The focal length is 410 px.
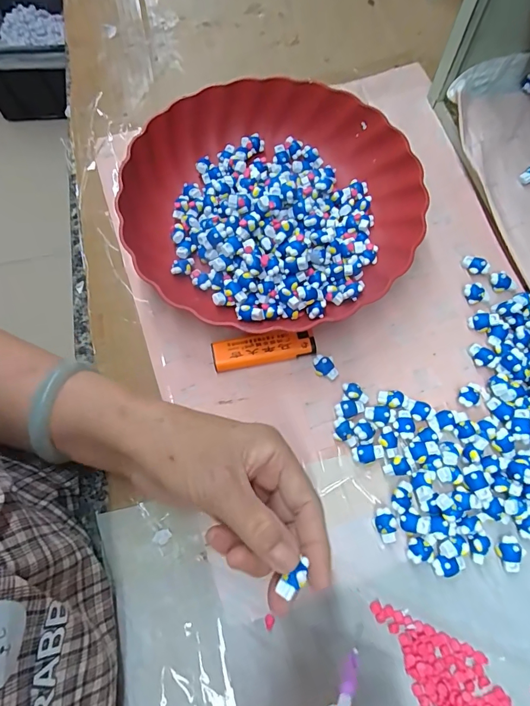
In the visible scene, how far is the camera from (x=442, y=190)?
1.277 feet

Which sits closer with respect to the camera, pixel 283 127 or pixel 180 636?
pixel 180 636

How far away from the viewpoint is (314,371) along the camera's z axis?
1.051 ft

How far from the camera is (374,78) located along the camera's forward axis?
0.44 metres

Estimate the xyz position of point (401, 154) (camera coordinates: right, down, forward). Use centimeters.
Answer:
(11.7, -17.0, 34.8)

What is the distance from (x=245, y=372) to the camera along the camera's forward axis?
0.32 metres

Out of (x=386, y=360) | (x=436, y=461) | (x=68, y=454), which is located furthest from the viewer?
(x=386, y=360)

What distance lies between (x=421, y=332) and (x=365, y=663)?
0.24 m

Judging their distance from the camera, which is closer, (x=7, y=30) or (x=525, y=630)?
(x=525, y=630)

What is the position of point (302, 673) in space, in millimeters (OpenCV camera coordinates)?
(23, 198, 251)

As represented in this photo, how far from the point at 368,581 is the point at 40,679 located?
0.628 feet

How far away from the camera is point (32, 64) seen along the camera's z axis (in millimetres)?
1324

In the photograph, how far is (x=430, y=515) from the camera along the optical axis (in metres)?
0.28

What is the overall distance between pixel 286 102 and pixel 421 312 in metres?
0.24

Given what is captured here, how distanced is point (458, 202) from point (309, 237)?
166mm

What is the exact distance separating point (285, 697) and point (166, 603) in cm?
9.2

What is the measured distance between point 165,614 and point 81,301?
0.833ft

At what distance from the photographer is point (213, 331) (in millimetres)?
334

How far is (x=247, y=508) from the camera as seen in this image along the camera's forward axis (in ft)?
0.68

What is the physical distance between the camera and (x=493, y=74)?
39.6 centimetres

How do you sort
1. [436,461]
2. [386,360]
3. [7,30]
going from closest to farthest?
[436,461] → [386,360] → [7,30]

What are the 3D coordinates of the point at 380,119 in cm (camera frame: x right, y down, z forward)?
(10.1, -20.4, 35.5)

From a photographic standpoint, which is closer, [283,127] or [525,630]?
[525,630]
